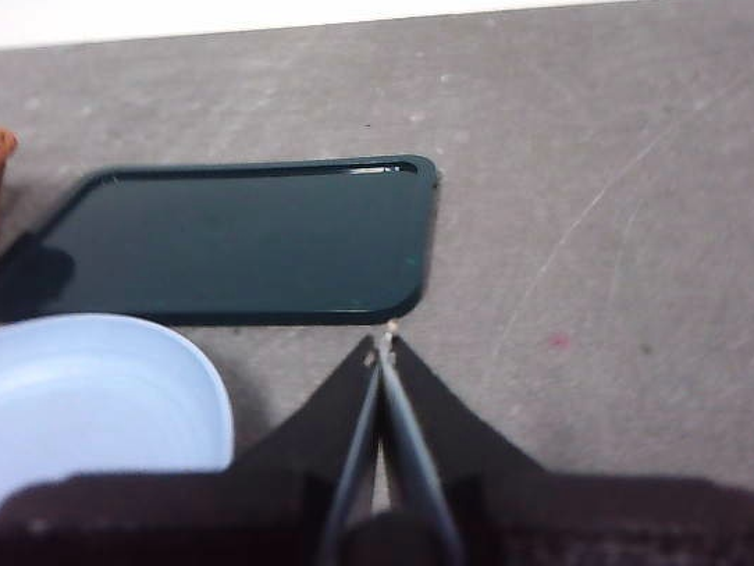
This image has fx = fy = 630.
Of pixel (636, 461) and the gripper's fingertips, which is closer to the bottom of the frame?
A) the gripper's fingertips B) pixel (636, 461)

B

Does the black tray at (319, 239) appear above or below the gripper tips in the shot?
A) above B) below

A

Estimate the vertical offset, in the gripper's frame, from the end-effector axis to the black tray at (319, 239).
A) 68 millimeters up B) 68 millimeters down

B

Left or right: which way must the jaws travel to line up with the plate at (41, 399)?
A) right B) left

B

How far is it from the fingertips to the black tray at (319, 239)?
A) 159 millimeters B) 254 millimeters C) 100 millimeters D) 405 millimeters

B

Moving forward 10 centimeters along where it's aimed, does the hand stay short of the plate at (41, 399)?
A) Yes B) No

A

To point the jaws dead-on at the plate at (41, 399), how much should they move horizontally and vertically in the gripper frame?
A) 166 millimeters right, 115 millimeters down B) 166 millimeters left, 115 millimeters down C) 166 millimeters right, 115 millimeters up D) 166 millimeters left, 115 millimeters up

B

